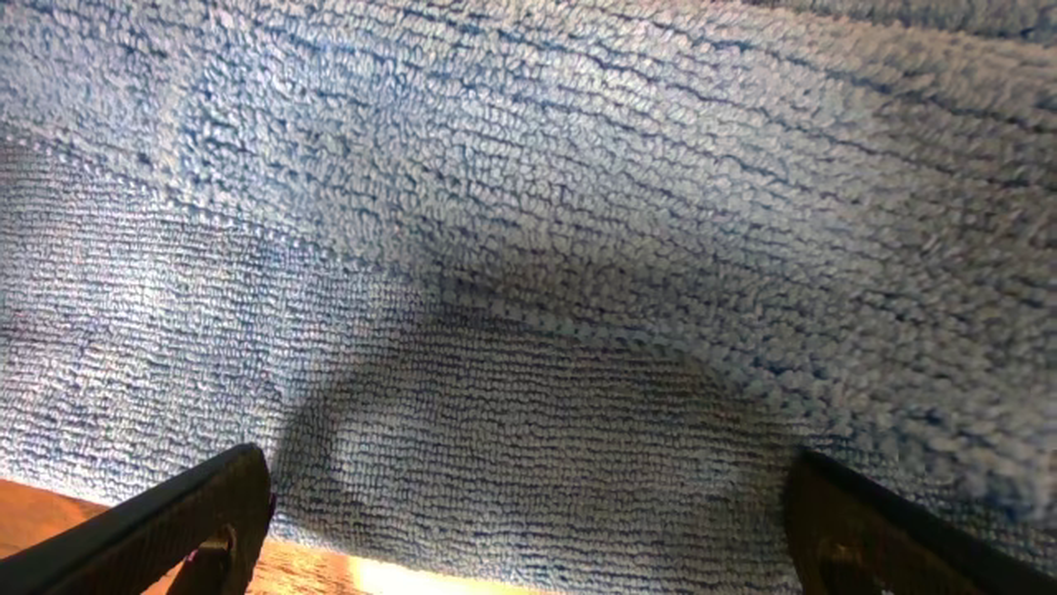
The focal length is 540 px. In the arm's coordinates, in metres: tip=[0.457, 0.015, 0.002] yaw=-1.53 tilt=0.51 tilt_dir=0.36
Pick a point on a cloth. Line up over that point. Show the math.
Cloth: pixel (534, 255)
Going straight down, the gripper lands at: (526, 485)
Offset right in the image ≈ 0.002 m
Offset up in the image ≈ 0.042 m
Image right, in the arm's axes = (cos(yaw), sin(yaw)) = (cos(-1.53), sin(-1.53)) = (0.041, -0.999)
Image up, in the arm's axes = (-sin(yaw), cos(yaw)) = (0.999, 0.041)
Move = offset right × image right + offset up × image up = 0.002 × (0.041, -0.999) + 0.042 × (0.999, 0.041) = (0.042, 0.000) m
Target = tip + move = (0.457, 0.015) + (0.042, 0.000) = (0.499, 0.015) m
Length of the move = √(0.042² + 0.000²) = 0.042 m
Lined up to begin with (within 0.02 m)? 0.042 ≥ 0.02, so no
